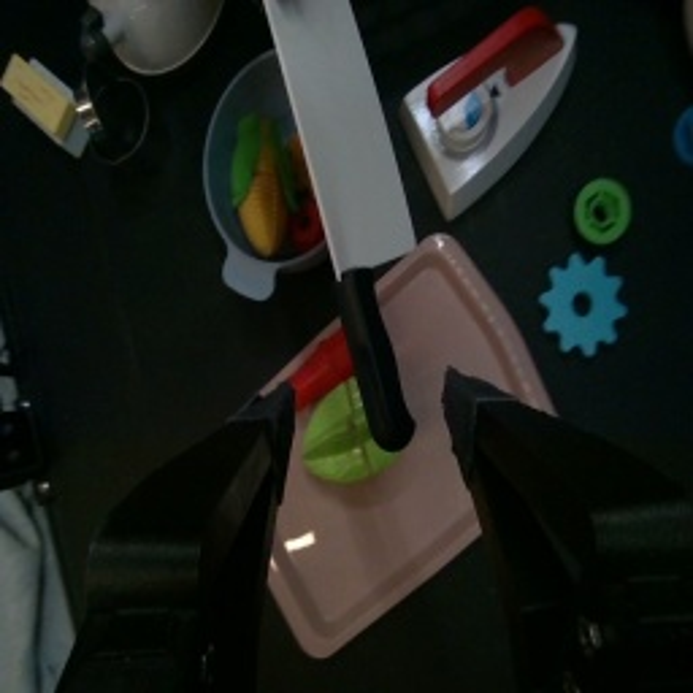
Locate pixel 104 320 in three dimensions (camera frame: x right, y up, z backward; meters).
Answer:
(-0.208, 0.015, -0.359)

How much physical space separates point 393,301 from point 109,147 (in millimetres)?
263

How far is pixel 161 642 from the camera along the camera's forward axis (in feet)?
0.221

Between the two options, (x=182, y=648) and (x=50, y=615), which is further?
(x=50, y=615)

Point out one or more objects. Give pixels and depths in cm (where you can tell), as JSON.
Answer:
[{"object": "pink cutting board", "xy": [434, 531], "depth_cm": 30.1}, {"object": "black handle", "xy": [377, 353]}]

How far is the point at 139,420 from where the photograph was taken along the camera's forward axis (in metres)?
0.343

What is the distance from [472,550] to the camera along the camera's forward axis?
29.6 cm

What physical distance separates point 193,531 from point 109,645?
0.017 meters

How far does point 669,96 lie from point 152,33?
403 millimetres

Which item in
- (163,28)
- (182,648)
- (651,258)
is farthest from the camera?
(163,28)

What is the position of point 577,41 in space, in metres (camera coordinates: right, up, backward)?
(0.169, 0.167, -0.310)

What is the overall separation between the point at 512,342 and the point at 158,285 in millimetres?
281

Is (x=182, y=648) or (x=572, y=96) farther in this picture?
(x=572, y=96)

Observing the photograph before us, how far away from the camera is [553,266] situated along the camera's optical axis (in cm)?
29.7

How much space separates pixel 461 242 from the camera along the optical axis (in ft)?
1.018

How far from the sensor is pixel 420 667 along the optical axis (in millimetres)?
295

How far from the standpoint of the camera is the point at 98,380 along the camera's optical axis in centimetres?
35.4

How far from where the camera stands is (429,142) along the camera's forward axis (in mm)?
296
